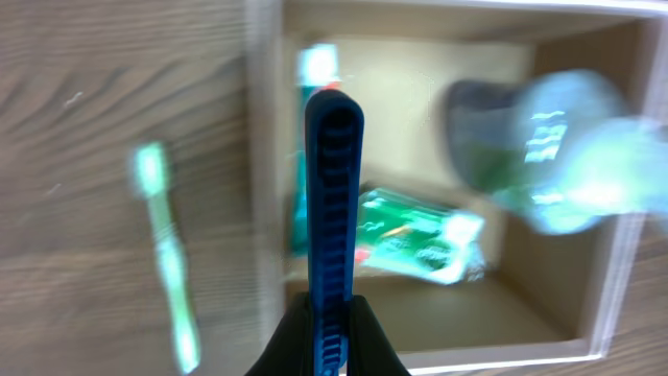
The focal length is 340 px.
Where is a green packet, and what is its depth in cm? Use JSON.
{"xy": [415, 235], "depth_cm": 23.9}
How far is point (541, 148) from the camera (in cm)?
15.6
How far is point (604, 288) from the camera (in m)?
0.19
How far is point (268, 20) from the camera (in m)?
0.22
